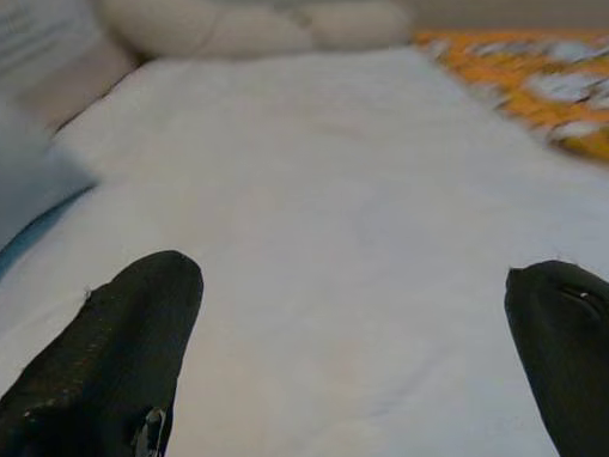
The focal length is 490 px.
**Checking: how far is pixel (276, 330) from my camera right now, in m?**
0.393 m

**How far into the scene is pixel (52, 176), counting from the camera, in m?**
0.551 m

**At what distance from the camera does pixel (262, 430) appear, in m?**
0.321 m

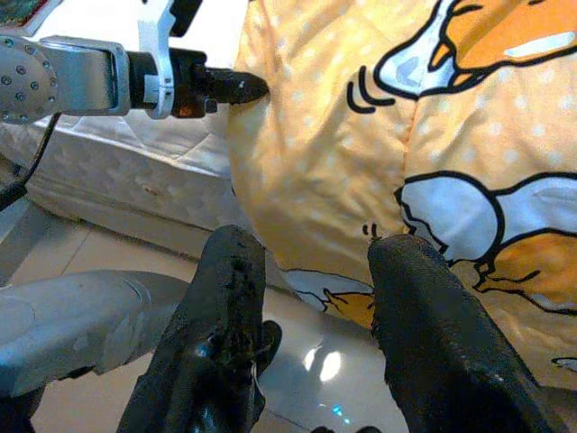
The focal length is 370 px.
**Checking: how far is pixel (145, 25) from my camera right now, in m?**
0.290 m

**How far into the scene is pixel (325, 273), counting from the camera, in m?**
0.486 m

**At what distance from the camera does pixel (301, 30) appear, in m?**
0.349 m

